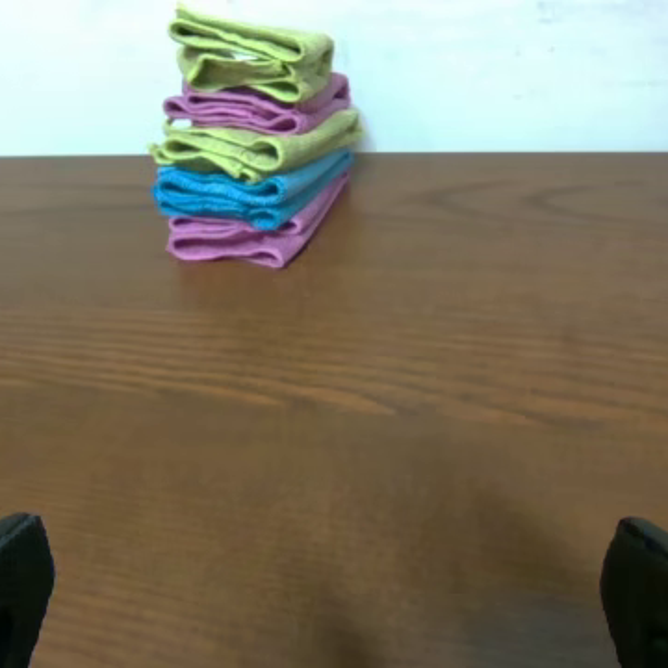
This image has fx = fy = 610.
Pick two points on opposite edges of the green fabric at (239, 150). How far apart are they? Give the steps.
Real size ≈ 17.0 cm
Edges: (155, 158), (355, 141)
Apparent size = √((355 - 155)² + (158 - 141)²) = 201 px
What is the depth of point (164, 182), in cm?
45.7
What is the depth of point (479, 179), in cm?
54.2
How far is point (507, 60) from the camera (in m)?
0.556
